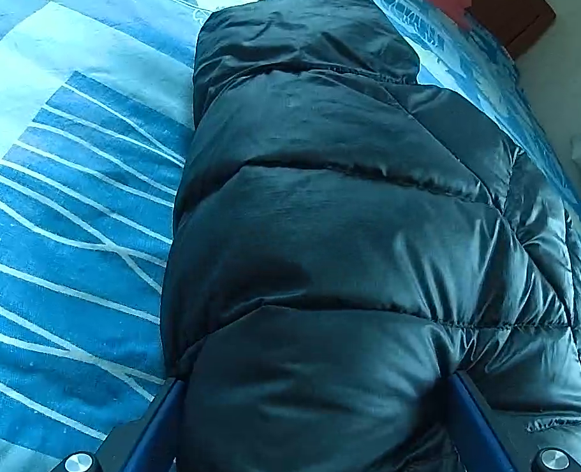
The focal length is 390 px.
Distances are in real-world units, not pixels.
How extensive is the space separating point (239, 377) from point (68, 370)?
0.177 ft

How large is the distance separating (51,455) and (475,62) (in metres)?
1.064

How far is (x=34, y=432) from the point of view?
3.20 inches

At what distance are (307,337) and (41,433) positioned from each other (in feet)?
0.264

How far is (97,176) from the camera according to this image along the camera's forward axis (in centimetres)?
13.3

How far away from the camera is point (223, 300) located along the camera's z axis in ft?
0.329

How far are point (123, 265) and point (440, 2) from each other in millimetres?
1290

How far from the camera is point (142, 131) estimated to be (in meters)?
0.155

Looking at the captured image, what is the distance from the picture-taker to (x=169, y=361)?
0.109m

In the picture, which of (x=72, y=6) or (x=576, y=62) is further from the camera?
(x=576, y=62)

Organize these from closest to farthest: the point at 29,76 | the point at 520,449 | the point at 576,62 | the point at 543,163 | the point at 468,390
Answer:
the point at 520,449 → the point at 468,390 → the point at 29,76 → the point at 543,163 → the point at 576,62

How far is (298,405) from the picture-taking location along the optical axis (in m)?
0.085

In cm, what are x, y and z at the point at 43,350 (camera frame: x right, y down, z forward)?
(-7.3, 3.1, 9.5)

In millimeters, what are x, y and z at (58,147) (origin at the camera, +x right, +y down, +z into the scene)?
(-88, -36, 127)

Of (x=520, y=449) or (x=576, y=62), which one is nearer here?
(x=520, y=449)

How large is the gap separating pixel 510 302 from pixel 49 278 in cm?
14.9

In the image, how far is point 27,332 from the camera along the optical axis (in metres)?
0.094

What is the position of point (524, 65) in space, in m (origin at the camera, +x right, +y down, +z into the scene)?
(1.028, -0.807, 1.412)

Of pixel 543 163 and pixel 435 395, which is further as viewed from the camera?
pixel 543 163

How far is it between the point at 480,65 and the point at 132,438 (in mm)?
1080

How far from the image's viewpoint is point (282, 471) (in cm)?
7.8

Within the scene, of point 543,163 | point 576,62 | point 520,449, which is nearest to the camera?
point 520,449

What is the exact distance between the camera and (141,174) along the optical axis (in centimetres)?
14.5
